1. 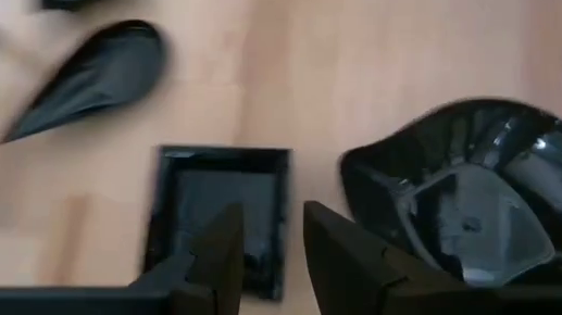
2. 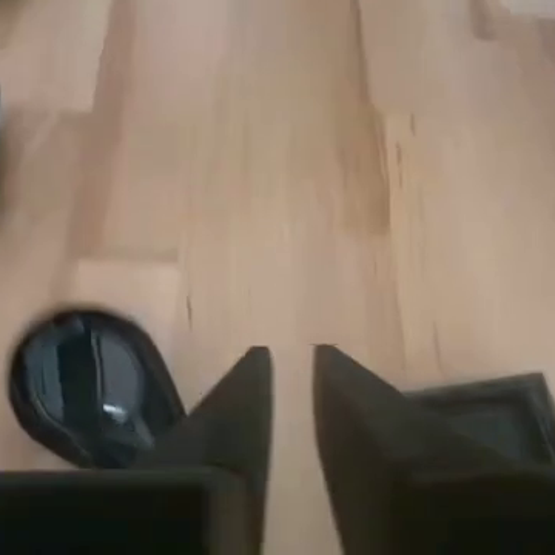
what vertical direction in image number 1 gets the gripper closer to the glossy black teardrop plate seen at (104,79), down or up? Up.
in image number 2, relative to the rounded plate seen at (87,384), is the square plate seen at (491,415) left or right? Right.
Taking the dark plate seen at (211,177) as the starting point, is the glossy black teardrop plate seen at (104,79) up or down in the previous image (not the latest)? Up.
